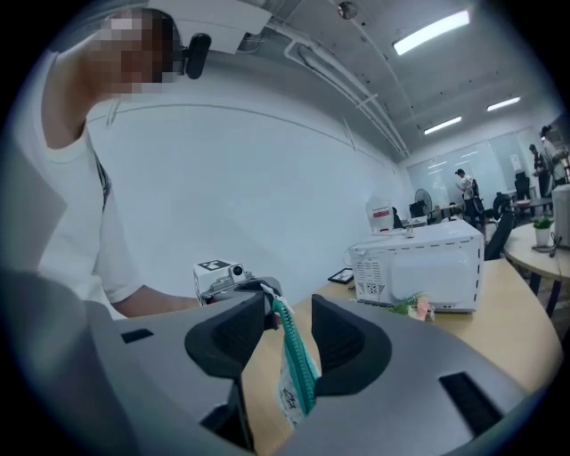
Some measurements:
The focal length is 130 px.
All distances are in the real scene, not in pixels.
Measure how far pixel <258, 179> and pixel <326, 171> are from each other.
74.2 cm
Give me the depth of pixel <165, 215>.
53.0 cm
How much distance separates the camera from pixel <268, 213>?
84.3 cm
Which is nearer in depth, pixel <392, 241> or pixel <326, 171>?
pixel <392, 241>
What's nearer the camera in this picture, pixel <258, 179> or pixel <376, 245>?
pixel <376, 245>
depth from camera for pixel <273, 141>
95.9 cm
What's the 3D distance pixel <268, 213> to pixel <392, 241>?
67.3 cm
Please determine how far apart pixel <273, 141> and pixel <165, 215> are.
91.2 cm
